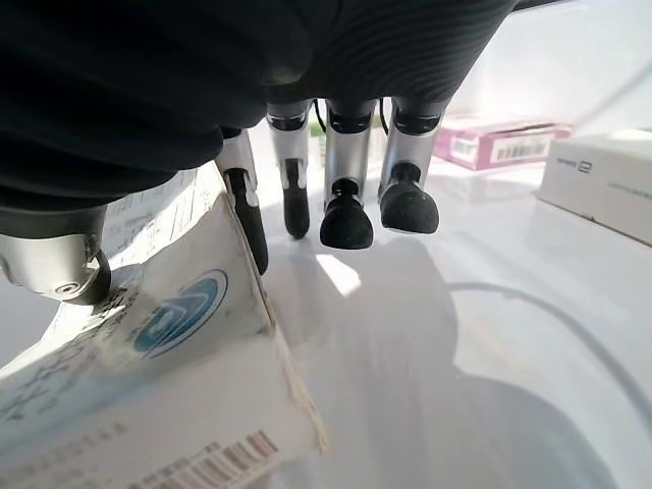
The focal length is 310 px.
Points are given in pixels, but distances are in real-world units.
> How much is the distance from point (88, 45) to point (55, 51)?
0.4 centimeters
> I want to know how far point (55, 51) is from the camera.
3.8 centimeters
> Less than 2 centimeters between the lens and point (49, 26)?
No
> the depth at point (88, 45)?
3.9 centimeters
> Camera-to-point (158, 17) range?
4.1 centimeters
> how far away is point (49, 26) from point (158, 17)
1.2 centimeters
